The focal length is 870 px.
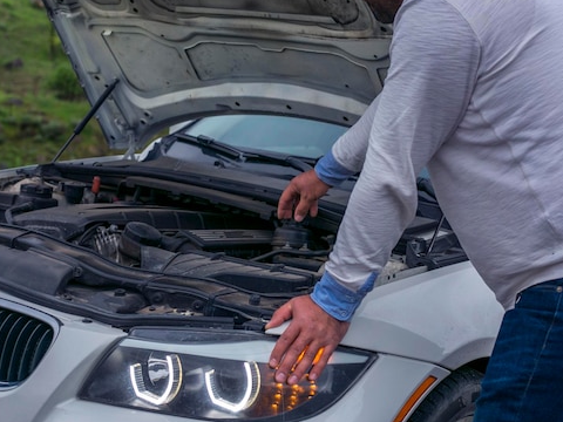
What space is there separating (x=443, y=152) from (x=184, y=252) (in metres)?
1.33

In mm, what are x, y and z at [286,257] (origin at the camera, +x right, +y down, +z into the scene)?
(19, 165, 3104)

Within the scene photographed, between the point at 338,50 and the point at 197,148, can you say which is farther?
the point at 197,148

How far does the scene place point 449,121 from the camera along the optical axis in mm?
1957

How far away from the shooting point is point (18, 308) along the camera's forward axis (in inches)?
96.7

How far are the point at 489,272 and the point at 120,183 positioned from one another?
2205 mm

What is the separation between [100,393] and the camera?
2250 millimetres

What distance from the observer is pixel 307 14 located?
3.48m

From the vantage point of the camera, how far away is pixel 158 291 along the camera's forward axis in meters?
2.57

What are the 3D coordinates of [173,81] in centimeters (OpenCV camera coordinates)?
(-53, -63, 423)

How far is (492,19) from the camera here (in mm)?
1892

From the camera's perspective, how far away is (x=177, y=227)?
11.6 ft

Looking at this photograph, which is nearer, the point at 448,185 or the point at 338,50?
the point at 448,185

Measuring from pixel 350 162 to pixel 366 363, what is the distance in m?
0.66

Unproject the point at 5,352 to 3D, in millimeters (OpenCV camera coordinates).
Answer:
(-774, 396, 2436)

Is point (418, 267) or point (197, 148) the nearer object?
point (418, 267)

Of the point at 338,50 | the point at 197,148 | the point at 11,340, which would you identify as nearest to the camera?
the point at 11,340

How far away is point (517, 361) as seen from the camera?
1969mm

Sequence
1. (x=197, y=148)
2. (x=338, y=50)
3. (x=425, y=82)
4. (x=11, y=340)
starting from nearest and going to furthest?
1. (x=425, y=82)
2. (x=11, y=340)
3. (x=338, y=50)
4. (x=197, y=148)

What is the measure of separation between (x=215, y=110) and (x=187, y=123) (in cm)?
53

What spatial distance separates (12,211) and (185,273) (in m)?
0.99

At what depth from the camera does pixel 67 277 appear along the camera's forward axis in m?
2.59

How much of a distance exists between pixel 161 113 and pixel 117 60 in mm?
332
